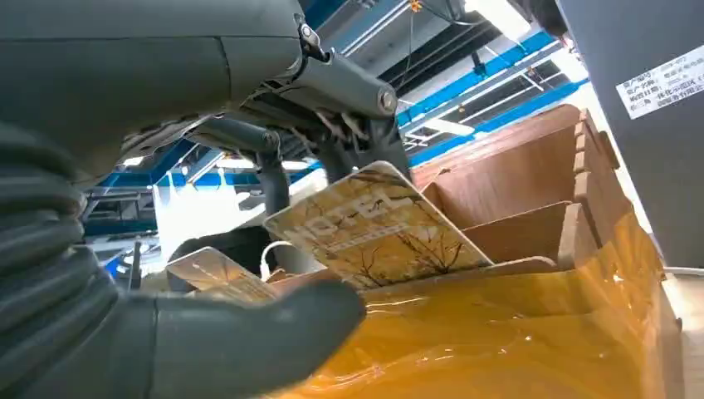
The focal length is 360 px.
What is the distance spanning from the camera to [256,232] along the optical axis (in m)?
0.81

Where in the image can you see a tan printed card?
[374, 229]
